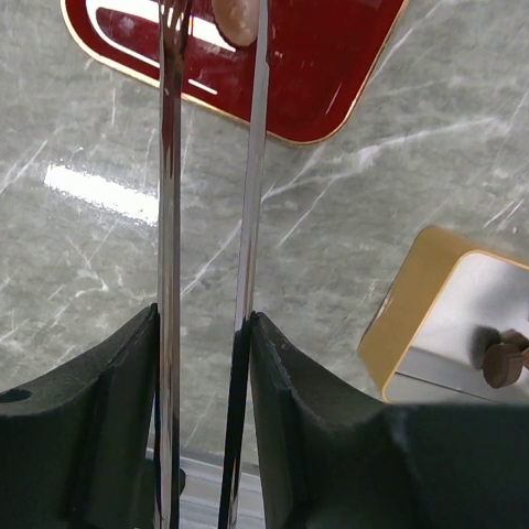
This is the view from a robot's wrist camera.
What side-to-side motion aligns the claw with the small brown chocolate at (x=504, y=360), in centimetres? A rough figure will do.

right 21 cm

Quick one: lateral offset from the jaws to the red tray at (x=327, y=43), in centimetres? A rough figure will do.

right 6 cm

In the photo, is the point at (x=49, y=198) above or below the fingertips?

above

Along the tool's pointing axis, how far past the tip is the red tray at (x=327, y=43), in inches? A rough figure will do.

roughly 7 in

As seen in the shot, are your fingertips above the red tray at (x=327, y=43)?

no

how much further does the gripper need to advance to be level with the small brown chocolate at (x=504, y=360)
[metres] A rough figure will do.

roughly 0.07 m

